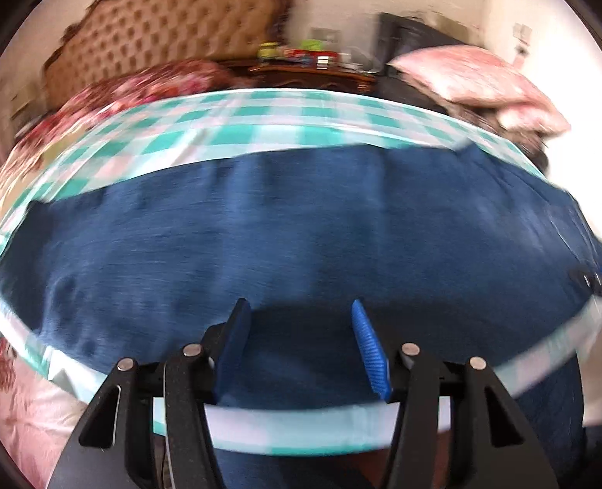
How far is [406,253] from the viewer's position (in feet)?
0.50

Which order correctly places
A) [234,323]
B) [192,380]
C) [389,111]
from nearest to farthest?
[192,380] → [234,323] → [389,111]

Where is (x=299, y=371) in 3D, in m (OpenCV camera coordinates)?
(-0.001, 0.062, 0.106)

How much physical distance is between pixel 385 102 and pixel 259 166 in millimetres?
422

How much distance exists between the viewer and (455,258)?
6.06 inches

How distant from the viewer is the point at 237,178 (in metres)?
0.19

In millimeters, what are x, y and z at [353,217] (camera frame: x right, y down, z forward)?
(39, -20, 172)

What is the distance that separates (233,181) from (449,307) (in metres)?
0.19

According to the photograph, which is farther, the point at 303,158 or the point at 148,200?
the point at 303,158

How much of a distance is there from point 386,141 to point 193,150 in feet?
0.82

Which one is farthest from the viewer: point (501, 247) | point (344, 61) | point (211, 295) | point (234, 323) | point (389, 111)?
point (344, 61)

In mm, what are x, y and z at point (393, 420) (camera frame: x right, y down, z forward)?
(48, 92, 94)

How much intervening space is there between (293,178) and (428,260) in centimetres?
12.5

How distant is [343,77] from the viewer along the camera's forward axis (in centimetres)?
91.9

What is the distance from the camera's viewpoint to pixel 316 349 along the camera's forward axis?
112 mm

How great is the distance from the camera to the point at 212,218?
6.67 inches

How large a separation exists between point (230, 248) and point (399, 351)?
119 millimetres

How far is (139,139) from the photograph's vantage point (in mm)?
298

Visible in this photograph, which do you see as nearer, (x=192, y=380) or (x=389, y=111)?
(x=192, y=380)

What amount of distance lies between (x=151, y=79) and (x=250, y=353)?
4.371 ft

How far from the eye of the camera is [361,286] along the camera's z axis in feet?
0.44

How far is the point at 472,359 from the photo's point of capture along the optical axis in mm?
61

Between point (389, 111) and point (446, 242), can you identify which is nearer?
point (446, 242)
